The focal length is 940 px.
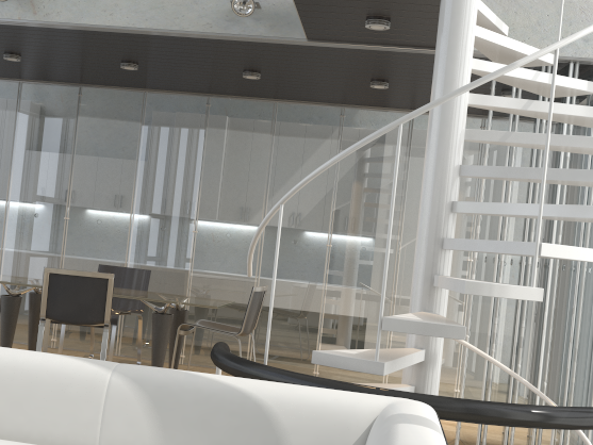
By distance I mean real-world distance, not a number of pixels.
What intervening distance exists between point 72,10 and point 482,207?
3.41 m

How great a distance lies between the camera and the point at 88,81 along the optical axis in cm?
923

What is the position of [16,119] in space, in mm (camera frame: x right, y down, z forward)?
(-2886, -1061, 9573)

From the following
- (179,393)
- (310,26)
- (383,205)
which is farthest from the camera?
(383,205)

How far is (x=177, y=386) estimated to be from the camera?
3717 mm

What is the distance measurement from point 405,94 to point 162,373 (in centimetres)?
506

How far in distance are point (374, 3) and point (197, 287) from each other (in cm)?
452

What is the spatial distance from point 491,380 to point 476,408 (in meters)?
2.40

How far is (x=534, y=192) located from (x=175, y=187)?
13.4 ft

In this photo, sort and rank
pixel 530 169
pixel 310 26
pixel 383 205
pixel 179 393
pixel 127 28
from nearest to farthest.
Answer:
1. pixel 179 393
2. pixel 530 169
3. pixel 310 26
4. pixel 127 28
5. pixel 383 205

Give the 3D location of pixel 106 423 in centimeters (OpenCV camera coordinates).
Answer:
(-75, 79, 368)

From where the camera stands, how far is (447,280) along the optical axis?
4.64 metres

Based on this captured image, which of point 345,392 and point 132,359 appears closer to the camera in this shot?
point 345,392

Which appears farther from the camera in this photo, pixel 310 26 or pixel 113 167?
pixel 113 167

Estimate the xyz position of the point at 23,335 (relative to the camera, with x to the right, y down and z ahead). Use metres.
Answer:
(-2.78, 1.16, 9.45)

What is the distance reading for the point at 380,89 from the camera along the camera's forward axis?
8.20 metres

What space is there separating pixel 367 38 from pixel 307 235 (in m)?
3.21

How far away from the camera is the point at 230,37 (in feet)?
21.7

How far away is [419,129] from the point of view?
30.1ft

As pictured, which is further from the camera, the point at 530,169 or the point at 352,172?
the point at 352,172

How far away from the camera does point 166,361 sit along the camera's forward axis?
9.29 m

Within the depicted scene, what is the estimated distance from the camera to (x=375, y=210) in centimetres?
919

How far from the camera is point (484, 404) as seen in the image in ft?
13.3
